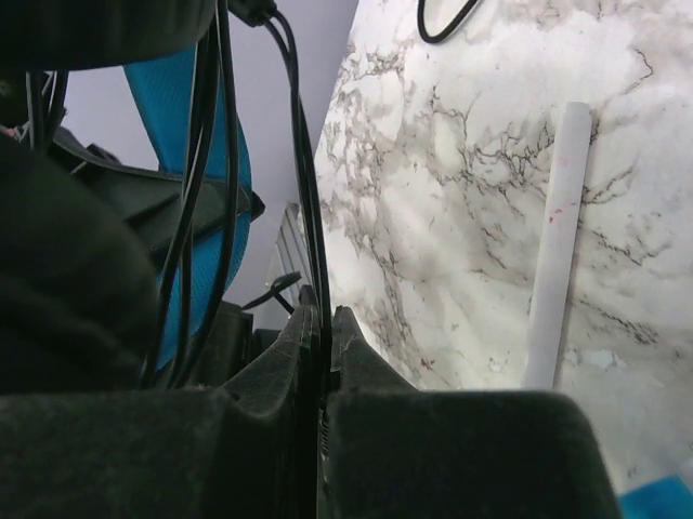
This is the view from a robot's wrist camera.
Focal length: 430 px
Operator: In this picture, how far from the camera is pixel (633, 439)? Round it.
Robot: 6 inches
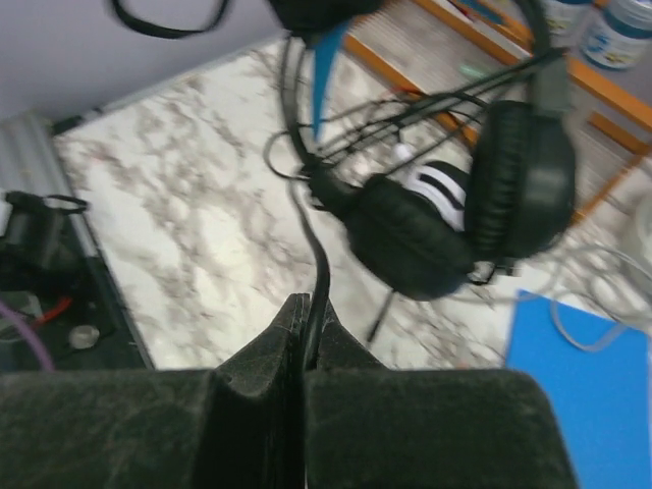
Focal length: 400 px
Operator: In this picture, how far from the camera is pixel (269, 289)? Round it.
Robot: 20 inches
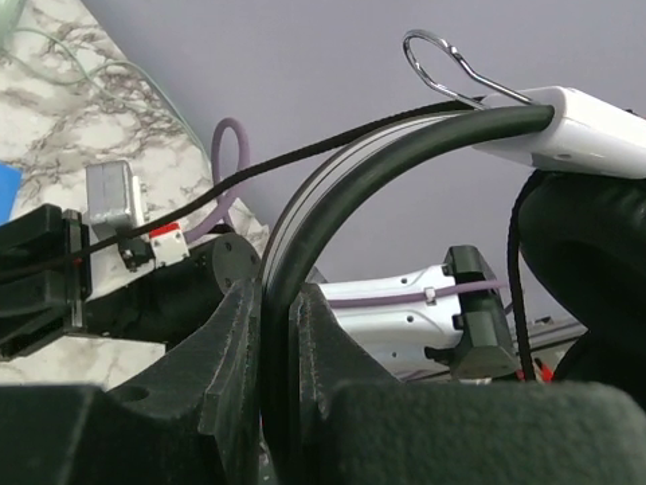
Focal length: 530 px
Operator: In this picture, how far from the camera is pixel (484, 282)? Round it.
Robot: 18 inches
